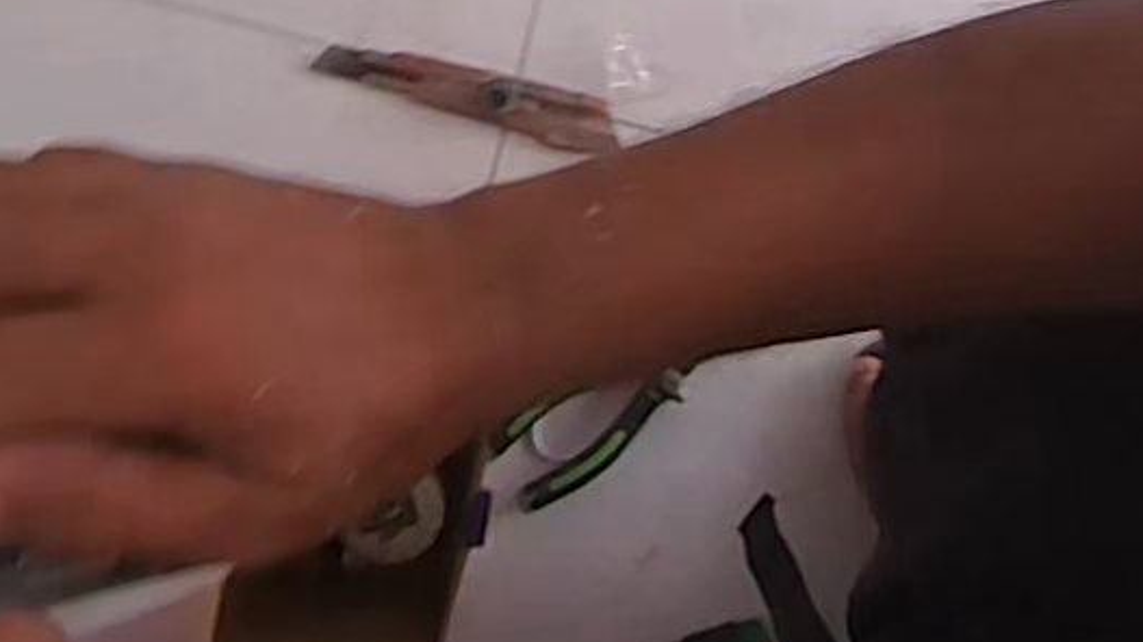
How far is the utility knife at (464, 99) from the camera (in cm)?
70.2
